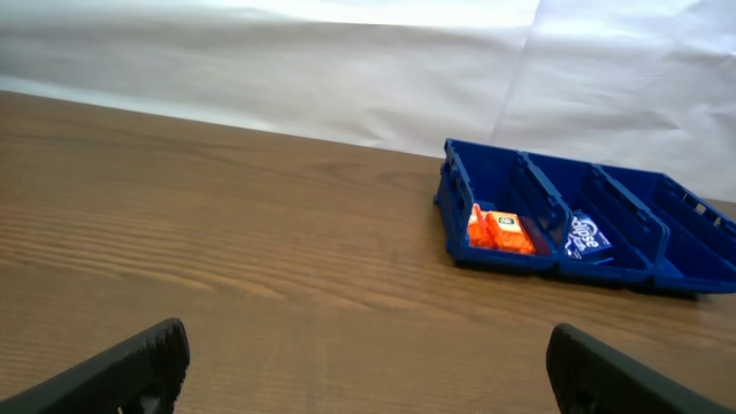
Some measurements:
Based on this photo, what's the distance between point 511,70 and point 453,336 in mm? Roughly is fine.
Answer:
403 millimeters
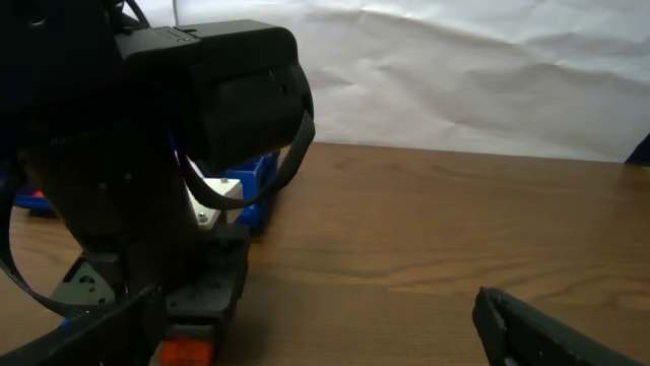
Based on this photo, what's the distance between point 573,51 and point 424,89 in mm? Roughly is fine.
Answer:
231 millimeters
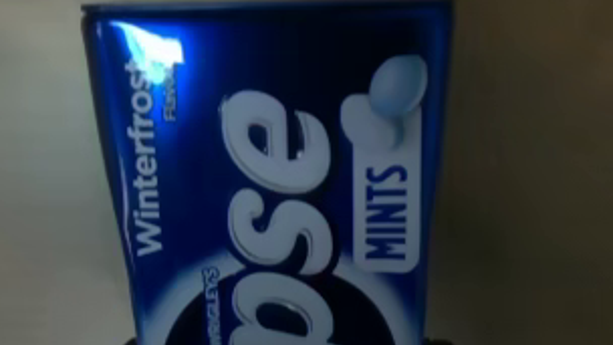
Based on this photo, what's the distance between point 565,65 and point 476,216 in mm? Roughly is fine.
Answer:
44 millimeters
